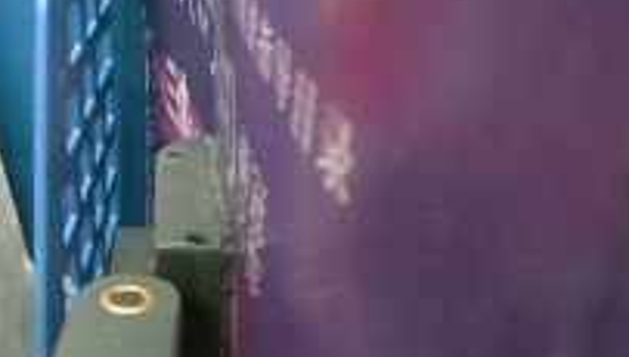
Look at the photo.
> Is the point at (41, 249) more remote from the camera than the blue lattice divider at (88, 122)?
No.
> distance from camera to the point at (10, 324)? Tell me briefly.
213 millimetres.
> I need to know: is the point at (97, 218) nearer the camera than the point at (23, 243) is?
Yes.
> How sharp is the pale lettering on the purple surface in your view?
Blurry and hard to read
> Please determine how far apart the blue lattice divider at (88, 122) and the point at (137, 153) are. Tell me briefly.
~62 millimetres
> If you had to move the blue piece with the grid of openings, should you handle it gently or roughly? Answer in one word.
Gently
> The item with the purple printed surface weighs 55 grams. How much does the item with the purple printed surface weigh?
It weighs 55 grams.
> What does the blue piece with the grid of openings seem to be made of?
It seems to be made of plastic.
